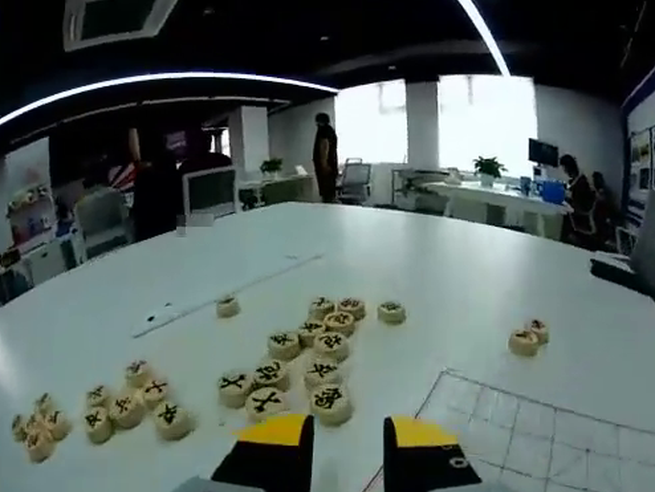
- point column 175, row 165 depth from viewpoint: 194 centimeters
- point column 285, row 131 to point column 487, row 431 depth separation: 633 centimeters
- camera range to point column 271, row 183: 399 centimeters
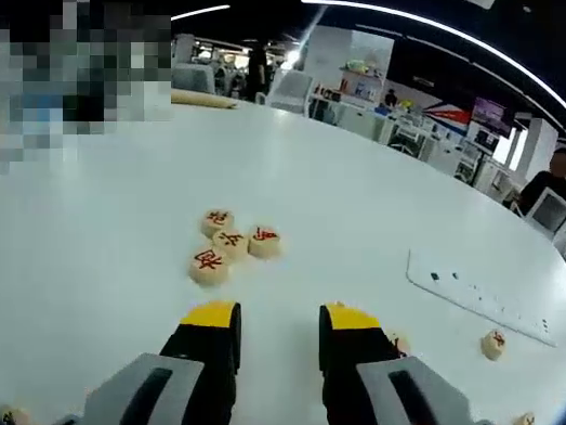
- point column 326, row 272 depth from viewpoint: 17 centimeters
- point column 356, row 77 to point column 362, row 164 depth separation: 264 centimeters
- camera range to point column 459, row 126: 362 centimeters
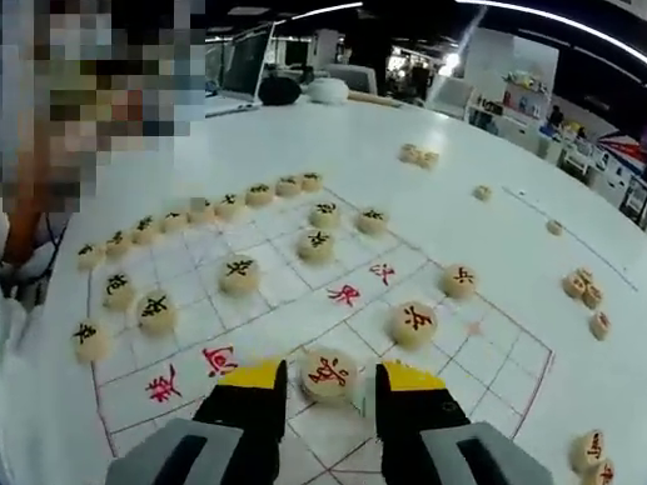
- the chessboard @ column 302, row 281 depth from viewpoint: 17 centimeters
- camera range to the red character @ column 328, row 373: 11 centimeters
